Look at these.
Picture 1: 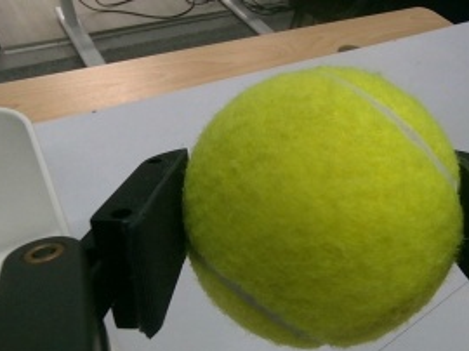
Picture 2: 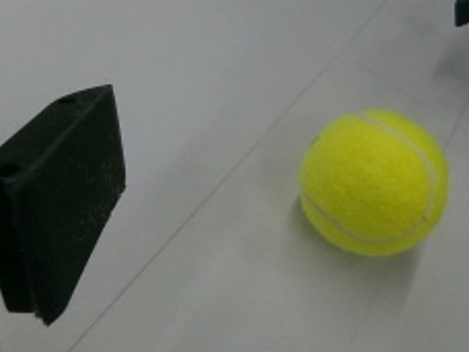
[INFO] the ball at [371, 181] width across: 0.06 m
